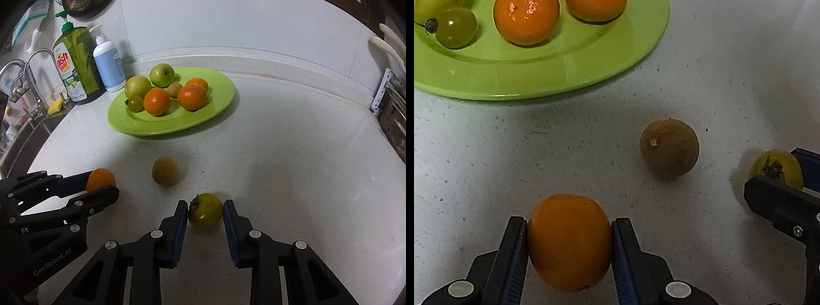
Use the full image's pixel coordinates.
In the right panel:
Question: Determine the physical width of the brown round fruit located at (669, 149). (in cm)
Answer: Maybe 2.8 cm.

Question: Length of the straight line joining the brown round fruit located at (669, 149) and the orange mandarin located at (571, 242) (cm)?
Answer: About 7.0 cm.

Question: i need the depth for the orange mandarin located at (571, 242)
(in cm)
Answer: 10.3 cm or so.

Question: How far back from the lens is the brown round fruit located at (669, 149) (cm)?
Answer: The depth is 14.8 cm.

